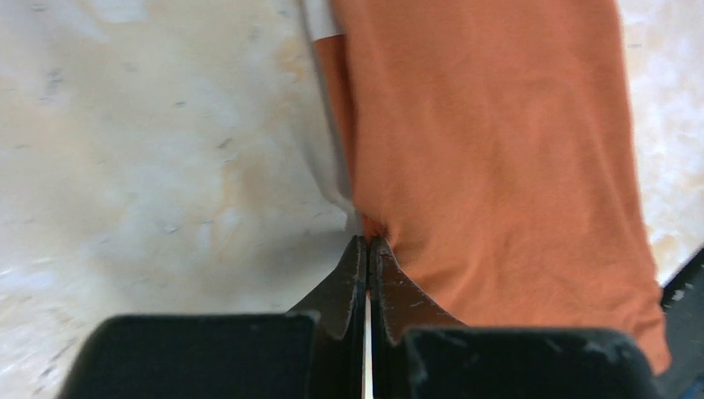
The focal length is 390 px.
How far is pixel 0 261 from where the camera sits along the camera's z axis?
115 mm

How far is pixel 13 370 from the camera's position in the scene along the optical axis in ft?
0.386

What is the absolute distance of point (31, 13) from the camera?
113 mm

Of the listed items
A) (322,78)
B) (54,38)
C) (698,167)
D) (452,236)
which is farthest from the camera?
(698,167)

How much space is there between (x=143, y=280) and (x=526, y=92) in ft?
0.572

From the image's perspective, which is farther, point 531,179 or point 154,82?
point 531,179

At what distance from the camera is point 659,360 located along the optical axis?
223 mm

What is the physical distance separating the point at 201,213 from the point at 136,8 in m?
0.066

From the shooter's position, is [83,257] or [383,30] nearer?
[83,257]

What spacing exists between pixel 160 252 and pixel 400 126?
9.7cm

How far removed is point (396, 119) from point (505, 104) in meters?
0.058

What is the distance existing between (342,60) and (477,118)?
67 mm

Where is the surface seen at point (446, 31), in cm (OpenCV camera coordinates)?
(4.0, -7.1, 16.1)

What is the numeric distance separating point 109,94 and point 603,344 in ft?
0.452

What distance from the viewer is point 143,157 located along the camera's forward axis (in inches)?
4.94

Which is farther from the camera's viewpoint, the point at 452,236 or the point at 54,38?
the point at 452,236

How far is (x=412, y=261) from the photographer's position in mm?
160

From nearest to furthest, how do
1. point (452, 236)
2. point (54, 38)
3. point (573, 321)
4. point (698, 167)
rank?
1. point (54, 38)
2. point (452, 236)
3. point (573, 321)
4. point (698, 167)

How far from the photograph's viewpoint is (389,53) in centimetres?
15.3

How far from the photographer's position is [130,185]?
12.5 cm

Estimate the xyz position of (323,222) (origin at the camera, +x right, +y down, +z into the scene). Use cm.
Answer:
(-1.1, 0.8, 14.8)

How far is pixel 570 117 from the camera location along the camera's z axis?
0.186m

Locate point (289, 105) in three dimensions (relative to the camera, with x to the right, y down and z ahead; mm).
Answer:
(-22, -34, 141)
